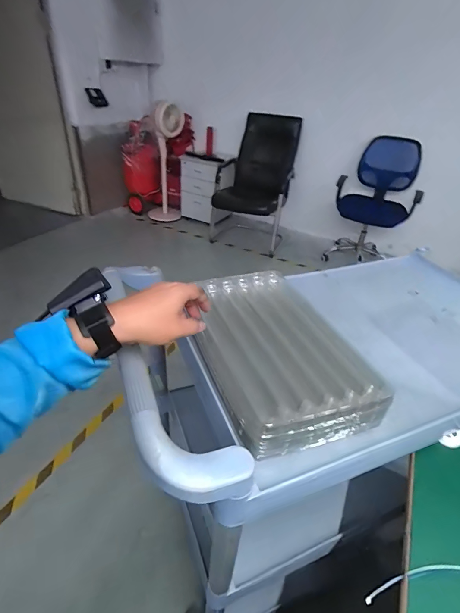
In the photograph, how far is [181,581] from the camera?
91.1 cm

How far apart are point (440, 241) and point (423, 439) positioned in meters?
2.21

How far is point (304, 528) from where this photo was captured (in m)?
0.65

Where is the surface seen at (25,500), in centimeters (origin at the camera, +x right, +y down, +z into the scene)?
(-66.9, 63.4, 107.7)

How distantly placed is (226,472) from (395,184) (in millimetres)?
2507

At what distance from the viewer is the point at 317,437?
1.463 feet

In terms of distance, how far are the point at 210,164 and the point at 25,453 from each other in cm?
212.8

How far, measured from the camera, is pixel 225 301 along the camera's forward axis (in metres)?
0.65

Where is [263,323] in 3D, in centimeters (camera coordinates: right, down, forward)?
(6.4, 3.2, 62.4)

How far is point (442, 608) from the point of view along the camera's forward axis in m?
0.40

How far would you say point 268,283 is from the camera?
0.73 meters

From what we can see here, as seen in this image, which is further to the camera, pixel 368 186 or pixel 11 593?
pixel 368 186

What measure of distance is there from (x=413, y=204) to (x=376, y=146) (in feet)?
1.52

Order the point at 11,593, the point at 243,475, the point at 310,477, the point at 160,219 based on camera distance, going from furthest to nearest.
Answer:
the point at 160,219 → the point at 11,593 → the point at 310,477 → the point at 243,475

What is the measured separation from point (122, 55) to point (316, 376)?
7.919 feet

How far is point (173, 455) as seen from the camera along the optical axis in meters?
0.34

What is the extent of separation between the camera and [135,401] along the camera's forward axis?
359mm

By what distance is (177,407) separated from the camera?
0.92 metres

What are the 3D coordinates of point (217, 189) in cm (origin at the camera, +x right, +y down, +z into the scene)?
(-9.6, -88.0, 248.3)

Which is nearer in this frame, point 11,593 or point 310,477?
point 310,477

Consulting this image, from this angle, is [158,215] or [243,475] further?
[158,215]

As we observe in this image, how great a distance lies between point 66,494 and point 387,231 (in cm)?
243.6

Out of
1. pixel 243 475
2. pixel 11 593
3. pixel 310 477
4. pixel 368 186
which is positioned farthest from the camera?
pixel 368 186
